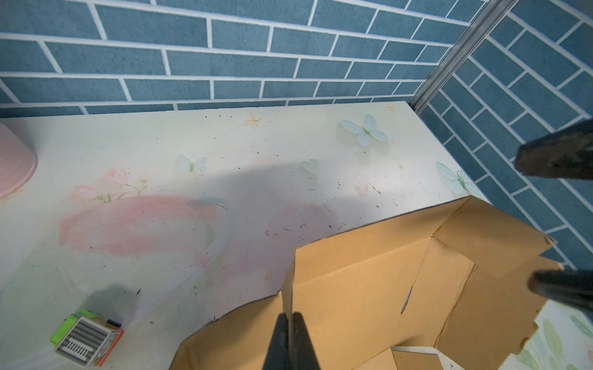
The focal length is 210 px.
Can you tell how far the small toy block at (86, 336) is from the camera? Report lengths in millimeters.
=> ~171 millimetres
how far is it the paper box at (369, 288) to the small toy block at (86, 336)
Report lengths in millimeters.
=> ~236 millimetres
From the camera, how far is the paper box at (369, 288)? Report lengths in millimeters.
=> ~168 millimetres
